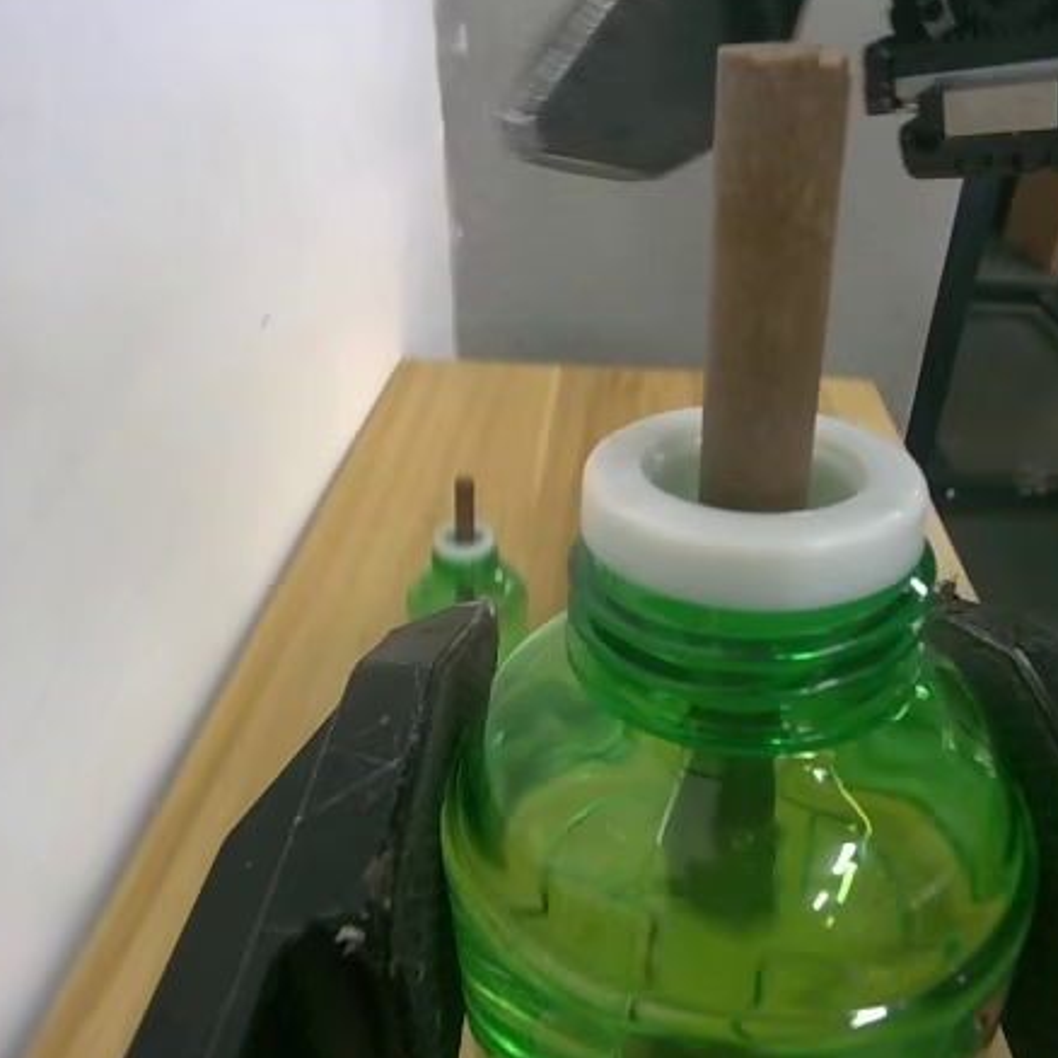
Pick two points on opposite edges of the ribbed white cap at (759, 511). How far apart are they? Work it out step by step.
Physical size ≈ 2.3 cm
Opposite edges: (584, 499), (924, 523)
Size in pixels = √((924 − 584)² + (523 − 499)²) = 341 px
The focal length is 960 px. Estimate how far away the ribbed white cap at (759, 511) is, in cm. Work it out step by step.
Distance from the camera = focal length × physical size ÷ size in pixels = 960 × 2.3 ÷ 341 = 6.5 cm
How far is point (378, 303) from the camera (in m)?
0.551
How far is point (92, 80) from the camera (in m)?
0.268
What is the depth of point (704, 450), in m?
0.068
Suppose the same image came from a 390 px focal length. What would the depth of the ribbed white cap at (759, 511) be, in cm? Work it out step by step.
Distance from the camera = focal length × physical size ÷ size in pixels = 390 × 2.3 ÷ 341 = 2.6 cm
